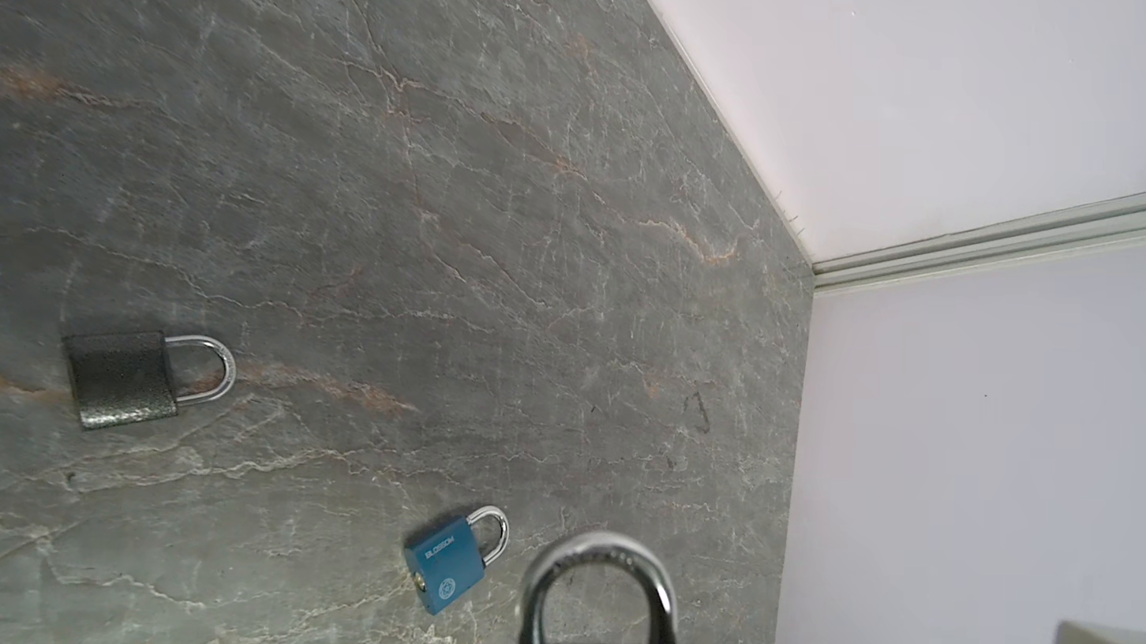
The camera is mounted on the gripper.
1. In a nearest-first ordering of the blue padlock seen at column 446, row 561 and the grey padlock seen at column 120, row 367 by distance from the camera, would placing the grey padlock seen at column 120, row 367 second be wrong or correct?
wrong
2. With zero at the image's left edge, would a horizontal ruler reading at the blue padlock seen at column 446, row 561 exceed one at the grey padlock seen at column 120, row 367?
yes
3. Suppose the image were accidentally flipped horizontally. Would the grey padlock seen at column 120, row 367 then show up to the left or right of the blue padlock seen at column 446, row 561?
right
